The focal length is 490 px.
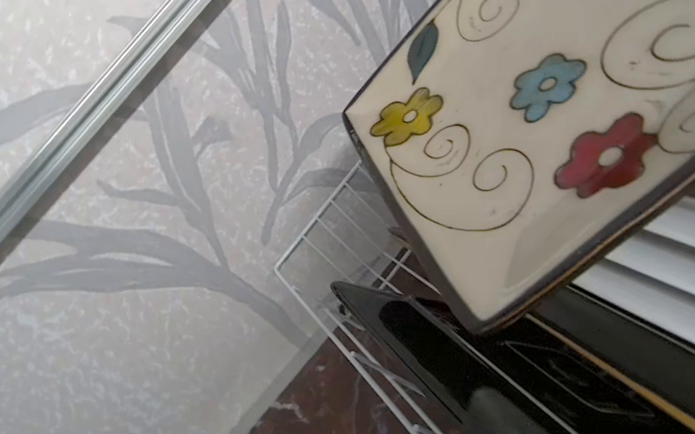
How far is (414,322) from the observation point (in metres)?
0.326

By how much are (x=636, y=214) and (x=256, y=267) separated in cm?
46.8

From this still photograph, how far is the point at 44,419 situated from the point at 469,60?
1.862 feet

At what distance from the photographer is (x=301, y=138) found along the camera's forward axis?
0.584m

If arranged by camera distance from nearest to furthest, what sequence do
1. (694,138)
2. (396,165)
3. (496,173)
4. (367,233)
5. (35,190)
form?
1. (694,138)
2. (496,173)
3. (396,165)
4. (35,190)
5. (367,233)

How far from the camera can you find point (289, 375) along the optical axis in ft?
2.111

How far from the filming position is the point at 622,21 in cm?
25.0

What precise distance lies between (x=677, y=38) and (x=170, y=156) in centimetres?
43.0

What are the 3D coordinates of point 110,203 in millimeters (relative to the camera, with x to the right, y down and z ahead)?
(-257, -11, 492)

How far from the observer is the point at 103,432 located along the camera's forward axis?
1.899 feet

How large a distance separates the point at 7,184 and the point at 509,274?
16.71 inches

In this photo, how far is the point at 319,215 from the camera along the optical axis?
2.044 feet

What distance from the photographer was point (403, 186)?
11.44 inches

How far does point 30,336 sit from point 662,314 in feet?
1.772

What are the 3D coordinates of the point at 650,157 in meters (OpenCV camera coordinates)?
(0.105, -0.022, 0.207)

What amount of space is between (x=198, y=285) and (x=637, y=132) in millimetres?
475

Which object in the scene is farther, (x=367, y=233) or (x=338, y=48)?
(x=367, y=233)

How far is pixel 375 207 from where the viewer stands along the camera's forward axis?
663 mm

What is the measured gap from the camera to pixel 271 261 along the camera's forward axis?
24.35 inches

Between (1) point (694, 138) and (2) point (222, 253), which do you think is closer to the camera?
(1) point (694, 138)

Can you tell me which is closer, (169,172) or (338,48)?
(169,172)

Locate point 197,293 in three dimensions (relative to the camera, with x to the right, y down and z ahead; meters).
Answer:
(-0.183, 0.086, 0.582)

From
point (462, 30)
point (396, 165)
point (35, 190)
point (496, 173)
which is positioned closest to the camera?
point (496, 173)
